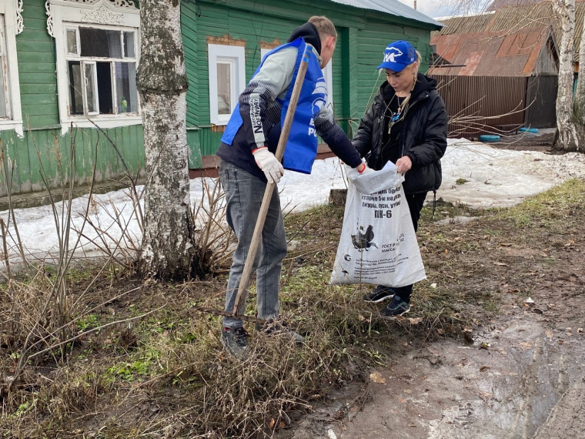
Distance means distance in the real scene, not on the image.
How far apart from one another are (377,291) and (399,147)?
997mm

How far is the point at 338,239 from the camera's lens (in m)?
6.05

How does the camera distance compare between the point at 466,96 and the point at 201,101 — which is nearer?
the point at 201,101

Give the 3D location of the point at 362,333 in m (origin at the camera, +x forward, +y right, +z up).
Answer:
(3.57, 0.42, -0.69)

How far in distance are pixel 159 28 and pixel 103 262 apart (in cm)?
196

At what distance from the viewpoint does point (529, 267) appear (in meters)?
5.17

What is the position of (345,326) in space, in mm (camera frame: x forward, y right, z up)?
(3479, 311, -634)

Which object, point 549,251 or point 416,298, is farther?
point 549,251

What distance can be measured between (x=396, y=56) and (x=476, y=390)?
6.45ft

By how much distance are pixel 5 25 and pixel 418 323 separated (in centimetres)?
635

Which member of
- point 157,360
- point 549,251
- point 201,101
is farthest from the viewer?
point 201,101

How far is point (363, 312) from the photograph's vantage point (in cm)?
367

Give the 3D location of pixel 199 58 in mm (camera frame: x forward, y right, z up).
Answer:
(9773, -1538, 2662)

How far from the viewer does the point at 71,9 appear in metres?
7.91

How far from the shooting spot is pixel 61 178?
9.25ft

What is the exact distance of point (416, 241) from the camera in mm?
3799

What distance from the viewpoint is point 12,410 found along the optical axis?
259cm

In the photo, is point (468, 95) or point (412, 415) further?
point (468, 95)

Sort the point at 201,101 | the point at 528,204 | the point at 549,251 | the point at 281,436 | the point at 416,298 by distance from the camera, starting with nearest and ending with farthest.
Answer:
the point at 281,436, the point at 416,298, the point at 549,251, the point at 528,204, the point at 201,101

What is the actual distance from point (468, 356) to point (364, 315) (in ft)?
2.15

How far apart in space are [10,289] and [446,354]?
8.30 ft

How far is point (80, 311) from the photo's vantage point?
3711 mm

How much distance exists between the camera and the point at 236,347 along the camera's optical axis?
3.04 meters
